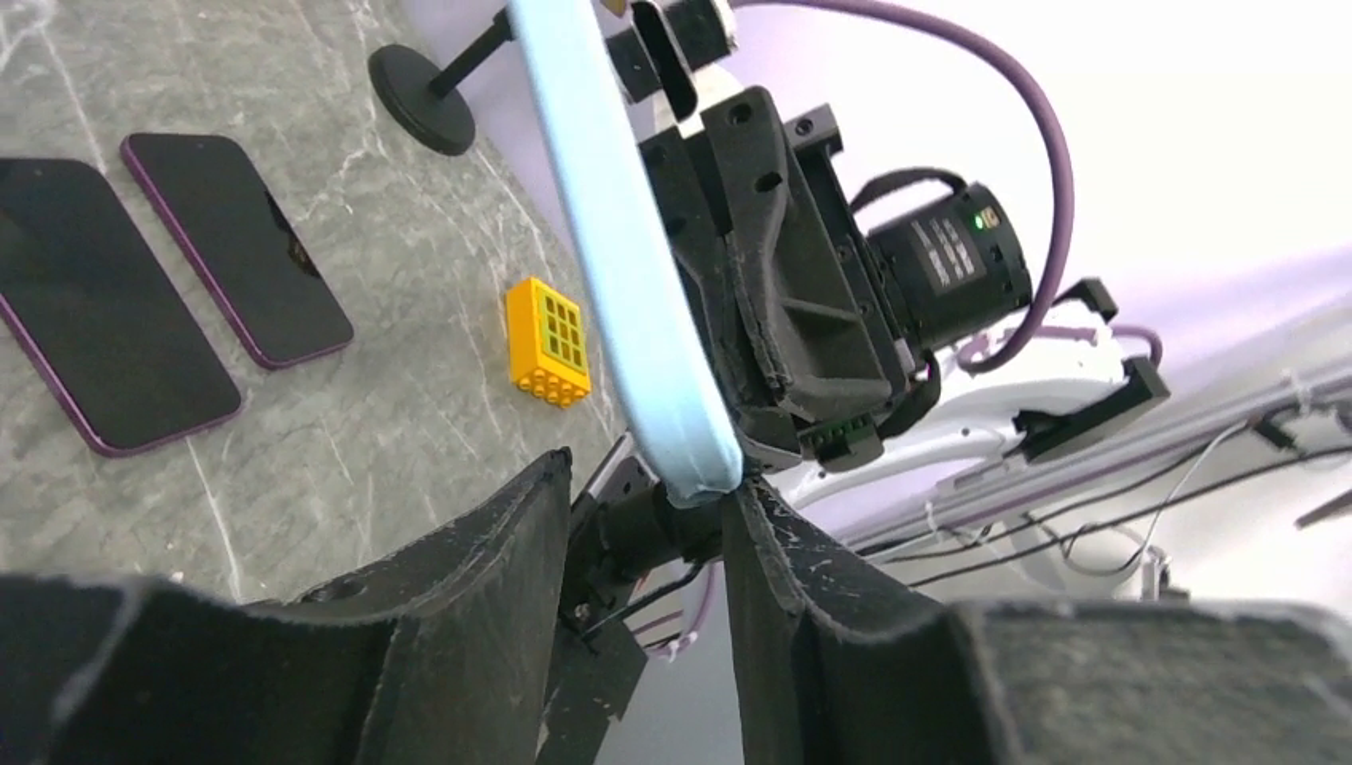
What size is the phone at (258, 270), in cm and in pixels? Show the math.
Physical span ≈ 14.8 cm
Edge pixels: (170, 134), (314, 356)
Apparent span = √((314 - 170)² + (356 - 134)²) = 265 px
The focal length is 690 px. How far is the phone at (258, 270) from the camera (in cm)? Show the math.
Depth = focal length · physical span / apparent span = 690 · 14.8 / 265 = 38.5 cm
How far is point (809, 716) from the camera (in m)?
0.058
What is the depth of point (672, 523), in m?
0.518
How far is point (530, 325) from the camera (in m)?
0.576
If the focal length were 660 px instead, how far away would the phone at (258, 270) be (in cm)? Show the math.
Depth = focal length · physical span / apparent span = 660 · 14.8 / 265 = 36.9 cm
